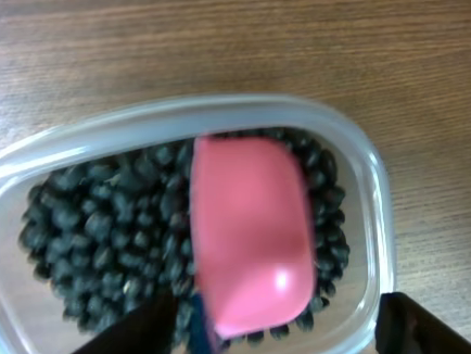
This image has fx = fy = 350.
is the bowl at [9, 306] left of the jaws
yes

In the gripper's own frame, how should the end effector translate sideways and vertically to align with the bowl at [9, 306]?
left by 0.106 m, then down by 0.030 m

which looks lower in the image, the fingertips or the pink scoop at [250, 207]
the fingertips

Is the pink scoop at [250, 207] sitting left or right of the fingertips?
left

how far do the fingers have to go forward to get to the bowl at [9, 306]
0.030 m

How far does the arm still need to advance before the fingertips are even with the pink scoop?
0.034 m

